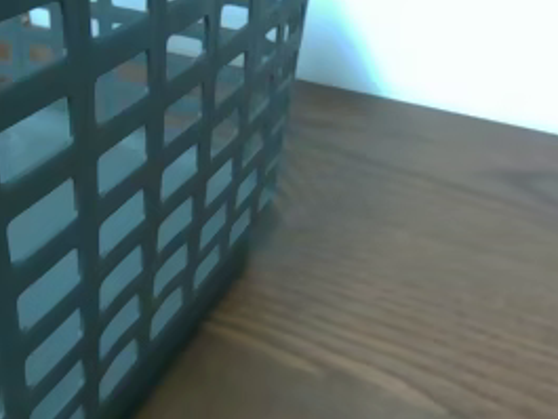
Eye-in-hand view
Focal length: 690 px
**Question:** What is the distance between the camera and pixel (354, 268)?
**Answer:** 410 mm.

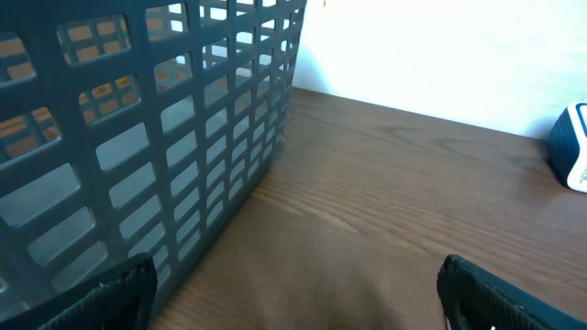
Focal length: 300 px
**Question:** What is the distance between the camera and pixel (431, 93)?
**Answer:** 559 mm.

